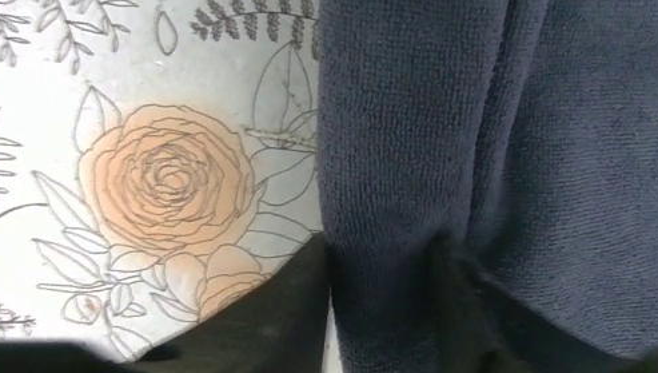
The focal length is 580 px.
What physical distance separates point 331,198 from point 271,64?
0.116ft

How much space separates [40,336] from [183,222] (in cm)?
4.8

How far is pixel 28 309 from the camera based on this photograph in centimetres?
15.3

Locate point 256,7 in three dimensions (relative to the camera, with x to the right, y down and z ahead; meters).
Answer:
(-0.016, -0.041, 0.133)

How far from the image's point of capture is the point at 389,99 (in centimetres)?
11.7

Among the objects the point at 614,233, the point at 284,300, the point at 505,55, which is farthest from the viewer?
the point at 614,233

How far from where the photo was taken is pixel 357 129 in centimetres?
12.1

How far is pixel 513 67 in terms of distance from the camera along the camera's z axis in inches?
5.11

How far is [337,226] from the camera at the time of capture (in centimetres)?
13.0

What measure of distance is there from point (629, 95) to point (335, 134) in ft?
0.251

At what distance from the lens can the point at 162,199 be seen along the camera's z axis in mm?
147

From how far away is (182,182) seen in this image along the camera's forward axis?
0.145 metres

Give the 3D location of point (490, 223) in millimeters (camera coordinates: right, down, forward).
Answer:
(42, 10, 146)

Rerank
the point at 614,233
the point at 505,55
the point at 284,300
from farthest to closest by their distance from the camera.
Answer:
the point at 614,233 > the point at 505,55 > the point at 284,300

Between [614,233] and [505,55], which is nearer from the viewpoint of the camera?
[505,55]

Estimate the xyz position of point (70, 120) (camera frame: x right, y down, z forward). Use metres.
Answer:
(-0.059, -0.015, 0.138)

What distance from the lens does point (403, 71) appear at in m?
0.115

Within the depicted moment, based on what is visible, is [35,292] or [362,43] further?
[35,292]

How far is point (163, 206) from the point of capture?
0.483ft

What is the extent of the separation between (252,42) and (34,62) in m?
0.048

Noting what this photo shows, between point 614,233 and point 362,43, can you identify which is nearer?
point 362,43

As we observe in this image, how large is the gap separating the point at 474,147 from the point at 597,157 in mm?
38

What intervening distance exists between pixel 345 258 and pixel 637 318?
9.1 cm
